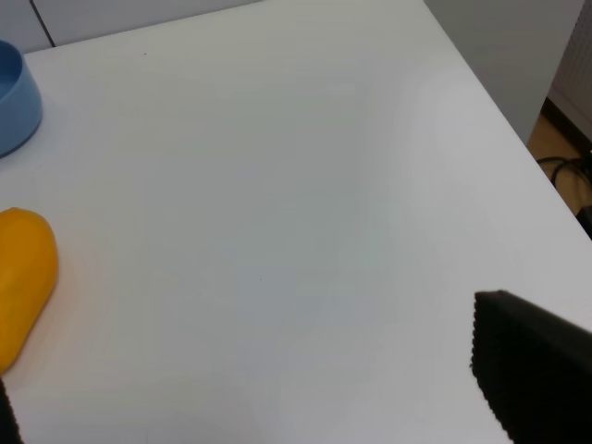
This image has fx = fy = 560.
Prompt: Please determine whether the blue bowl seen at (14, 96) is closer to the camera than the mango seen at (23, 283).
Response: no

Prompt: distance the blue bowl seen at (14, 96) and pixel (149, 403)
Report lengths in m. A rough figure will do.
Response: approximately 0.30 m

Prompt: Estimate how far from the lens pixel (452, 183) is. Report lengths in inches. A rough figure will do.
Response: approximately 19 in

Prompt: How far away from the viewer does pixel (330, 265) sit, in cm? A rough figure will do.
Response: approximately 44 cm

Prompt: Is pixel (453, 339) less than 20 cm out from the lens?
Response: no

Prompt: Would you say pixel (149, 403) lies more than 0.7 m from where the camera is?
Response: no

